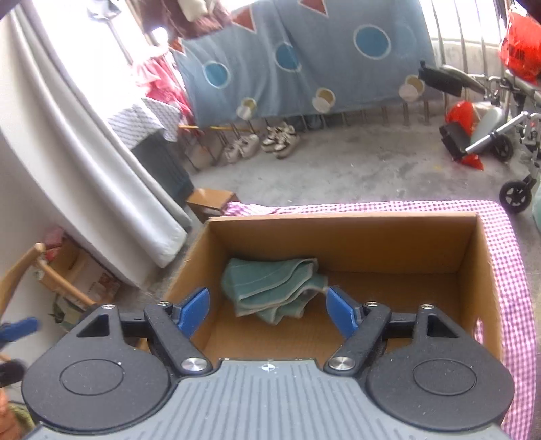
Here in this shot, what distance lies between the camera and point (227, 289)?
38.9cm

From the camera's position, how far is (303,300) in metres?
0.34

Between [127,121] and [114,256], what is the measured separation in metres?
0.73

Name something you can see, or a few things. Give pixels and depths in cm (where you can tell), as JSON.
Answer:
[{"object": "white curtain", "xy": [101, 189], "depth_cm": 91.7}, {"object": "open cardboard box", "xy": [338, 237], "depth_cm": 30.6}, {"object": "folded green towel", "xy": [270, 284], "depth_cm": 36.2}, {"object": "pink checked cloth", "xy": [507, 257]}]

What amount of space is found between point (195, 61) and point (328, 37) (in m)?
0.94

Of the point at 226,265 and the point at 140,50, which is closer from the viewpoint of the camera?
the point at 226,265

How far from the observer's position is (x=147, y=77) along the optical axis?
60.68 inches

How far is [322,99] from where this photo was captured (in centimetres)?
143.9

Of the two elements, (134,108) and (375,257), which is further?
(134,108)

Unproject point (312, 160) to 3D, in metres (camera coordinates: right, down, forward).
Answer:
(0.260, -0.415, 1.438)

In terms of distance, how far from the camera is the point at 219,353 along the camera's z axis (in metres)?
0.34

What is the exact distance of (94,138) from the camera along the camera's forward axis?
874mm

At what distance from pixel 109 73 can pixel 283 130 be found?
5.123ft

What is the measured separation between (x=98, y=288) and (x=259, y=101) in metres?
1.58

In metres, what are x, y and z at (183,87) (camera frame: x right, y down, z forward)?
(-0.682, -1.145, 1.706)

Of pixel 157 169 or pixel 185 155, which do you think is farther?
pixel 185 155

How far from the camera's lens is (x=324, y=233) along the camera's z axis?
1.014 feet

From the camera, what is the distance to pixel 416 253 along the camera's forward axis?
0.914 feet
